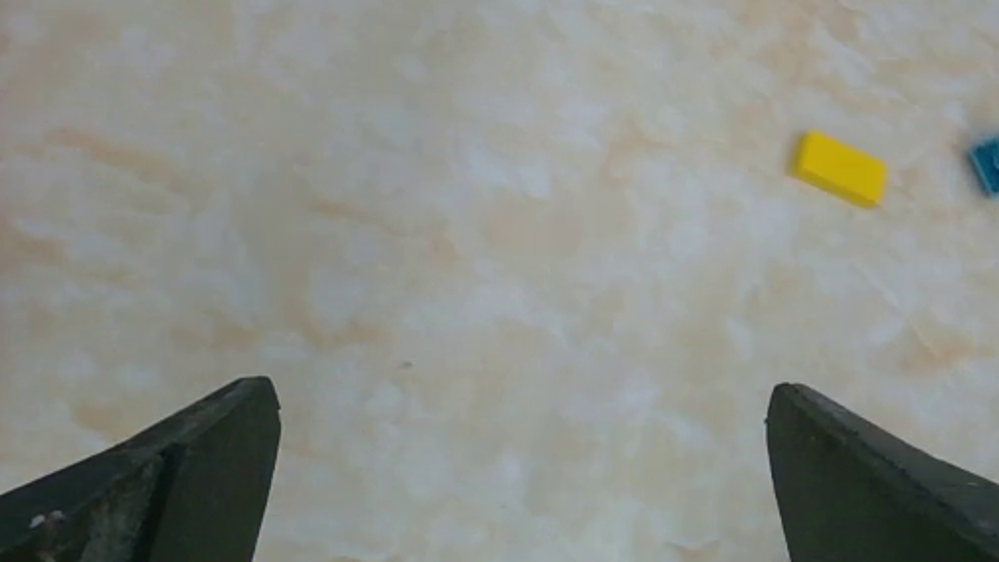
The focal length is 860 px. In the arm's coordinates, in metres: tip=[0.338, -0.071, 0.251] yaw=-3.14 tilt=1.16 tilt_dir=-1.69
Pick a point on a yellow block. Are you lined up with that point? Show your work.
Yellow block: pixel (837, 167)
Where the gripper would land if it went straight down: (371, 486)
Error right in the image ~ 0.236 m
Error up in the image ~ 0.170 m
Image right, in the arm's axes = (cos(yaw), sin(yaw)) = (cos(-3.14), sin(-3.14)) = (-1.000, -0.002)
Image up, in the arm's axes = (-sin(yaw), cos(yaw)) = (0.002, -1.000)
Move = error right * image right + error up * image up = 0.236 * (-1.000, -0.002) + 0.170 * (0.002, -1.000) = (-0.236, -0.170) m
Goal = tip + move = (0.338, -0.071) + (-0.236, -0.170) = (0.102, -0.241) m
Distance to move = sqrt((-0.236)**2 + (-0.170)**2) = 0.291 m
Lined up (within 0.02 m)? 0.291 >= 0.02, so no
